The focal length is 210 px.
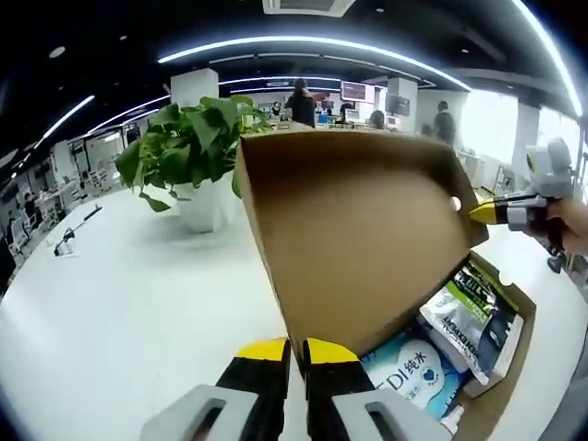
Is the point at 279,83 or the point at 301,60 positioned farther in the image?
the point at 279,83

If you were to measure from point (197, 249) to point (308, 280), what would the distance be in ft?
1.061

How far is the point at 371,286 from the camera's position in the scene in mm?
158

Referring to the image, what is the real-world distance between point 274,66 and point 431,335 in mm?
5910

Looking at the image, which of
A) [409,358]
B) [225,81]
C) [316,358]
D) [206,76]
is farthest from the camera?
[225,81]

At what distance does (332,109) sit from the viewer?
539.1 cm

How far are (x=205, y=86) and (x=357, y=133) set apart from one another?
17.804 ft

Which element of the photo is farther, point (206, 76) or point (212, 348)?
point (206, 76)

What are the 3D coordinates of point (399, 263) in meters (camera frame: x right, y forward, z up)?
(0.098, 0.176, -0.038)

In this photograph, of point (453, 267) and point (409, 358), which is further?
point (453, 267)

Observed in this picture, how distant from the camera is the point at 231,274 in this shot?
1.096 ft

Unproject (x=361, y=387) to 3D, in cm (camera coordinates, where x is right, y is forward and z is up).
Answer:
(2.5, 5.6, -6.0)

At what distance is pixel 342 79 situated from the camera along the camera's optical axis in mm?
4889

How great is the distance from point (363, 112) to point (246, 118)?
10.187 feet

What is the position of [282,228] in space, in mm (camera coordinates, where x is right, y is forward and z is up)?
(-9, 164, -6)

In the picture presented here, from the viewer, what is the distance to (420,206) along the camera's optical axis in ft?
0.717

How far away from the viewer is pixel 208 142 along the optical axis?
0.285m

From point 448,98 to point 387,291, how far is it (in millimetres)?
5665

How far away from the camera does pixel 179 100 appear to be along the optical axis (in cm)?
397.3

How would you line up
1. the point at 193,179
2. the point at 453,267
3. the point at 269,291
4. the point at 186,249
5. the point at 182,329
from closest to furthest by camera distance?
the point at 453,267
the point at 182,329
the point at 269,291
the point at 193,179
the point at 186,249

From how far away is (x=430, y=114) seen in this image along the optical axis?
3951 millimetres

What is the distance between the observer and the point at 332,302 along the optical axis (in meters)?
0.146

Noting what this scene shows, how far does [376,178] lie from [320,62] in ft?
18.039
